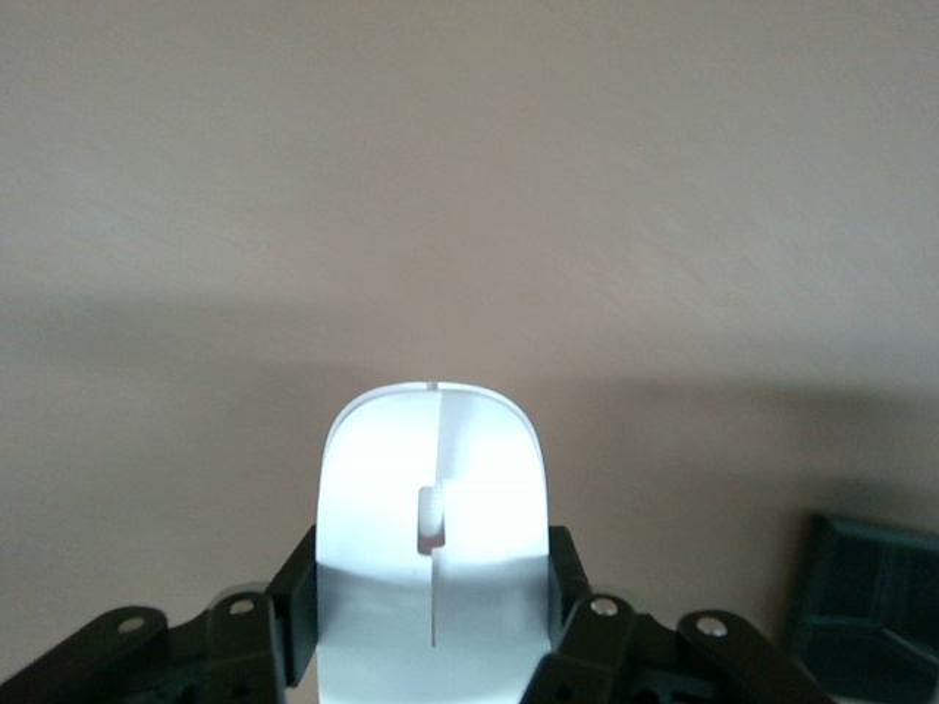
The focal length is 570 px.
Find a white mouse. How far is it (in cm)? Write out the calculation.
Position in the image: (432, 514)
Opposite edges: (317, 545), (546, 542)
Size in pixels = √((546 - 317)² + (545 - 542)²) = 229 px
Actual size ≈ 5.3 cm
Depth = focal length · actual size / size in pixels = 570 · 5.3 / 229 = 13.2 cm
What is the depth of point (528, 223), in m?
0.25
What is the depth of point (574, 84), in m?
0.24
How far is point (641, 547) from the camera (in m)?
0.27
